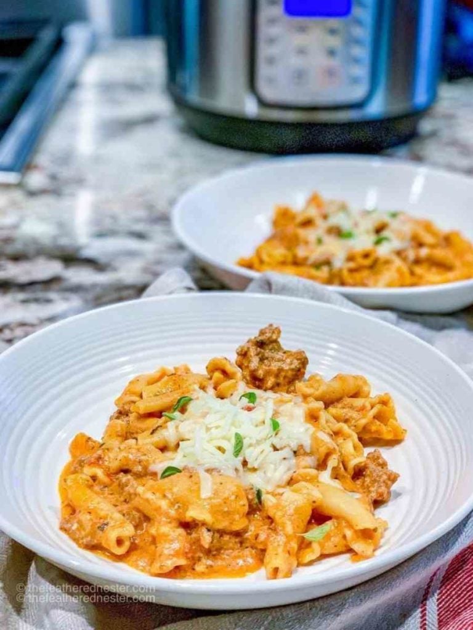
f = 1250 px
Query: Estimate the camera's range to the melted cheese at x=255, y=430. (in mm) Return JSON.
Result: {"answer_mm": 564}
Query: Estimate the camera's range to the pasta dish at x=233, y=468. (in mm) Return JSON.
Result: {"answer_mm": 553}
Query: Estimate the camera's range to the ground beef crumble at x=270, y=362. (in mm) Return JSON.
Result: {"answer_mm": 620}
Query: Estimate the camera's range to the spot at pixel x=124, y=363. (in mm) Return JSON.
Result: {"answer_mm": 666}
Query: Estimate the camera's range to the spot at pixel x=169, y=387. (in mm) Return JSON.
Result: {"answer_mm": 612}
